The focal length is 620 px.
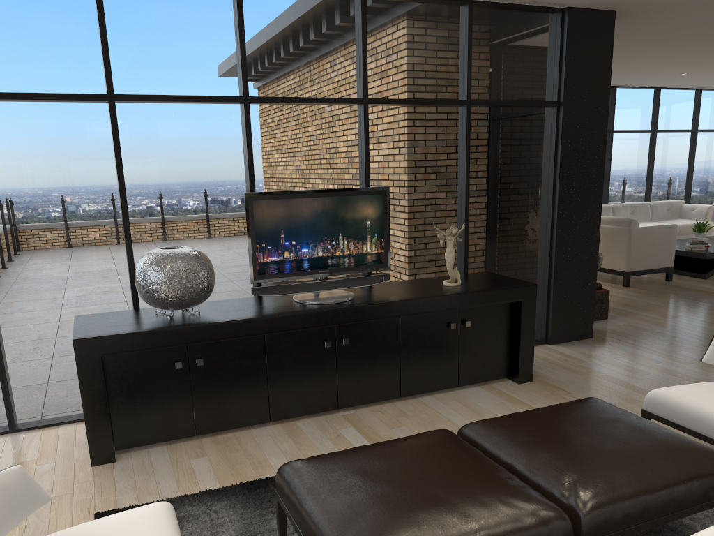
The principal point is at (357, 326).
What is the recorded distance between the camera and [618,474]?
7.40 ft

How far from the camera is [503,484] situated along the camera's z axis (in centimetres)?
220

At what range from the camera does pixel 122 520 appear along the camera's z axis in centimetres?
207

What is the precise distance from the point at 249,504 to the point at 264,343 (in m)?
1.10

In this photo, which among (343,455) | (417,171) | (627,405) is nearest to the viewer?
(343,455)

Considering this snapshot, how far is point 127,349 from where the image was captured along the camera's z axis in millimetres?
3375

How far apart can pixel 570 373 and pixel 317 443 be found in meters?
2.18

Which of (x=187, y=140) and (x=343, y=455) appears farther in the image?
(x=187, y=140)

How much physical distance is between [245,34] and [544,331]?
3420 mm

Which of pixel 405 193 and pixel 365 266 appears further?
pixel 405 193

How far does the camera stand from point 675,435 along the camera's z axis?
2549 millimetres

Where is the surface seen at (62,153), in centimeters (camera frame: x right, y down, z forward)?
(-179, -105, 374)

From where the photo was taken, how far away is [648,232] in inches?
306

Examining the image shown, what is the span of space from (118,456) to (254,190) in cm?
191

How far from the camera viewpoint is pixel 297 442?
3671 millimetres

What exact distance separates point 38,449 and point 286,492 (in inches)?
83.5

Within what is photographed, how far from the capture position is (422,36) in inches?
176

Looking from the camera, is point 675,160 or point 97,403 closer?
point 97,403

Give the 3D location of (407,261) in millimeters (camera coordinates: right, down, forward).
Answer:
(397, -515, 4831)

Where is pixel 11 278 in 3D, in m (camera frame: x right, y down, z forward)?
(-2.12, -0.30, 3.78)

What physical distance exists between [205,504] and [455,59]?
360 centimetres

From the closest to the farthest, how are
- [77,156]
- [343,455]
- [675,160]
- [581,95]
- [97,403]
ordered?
[343,455]
[97,403]
[77,156]
[581,95]
[675,160]

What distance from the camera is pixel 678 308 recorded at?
6647 millimetres
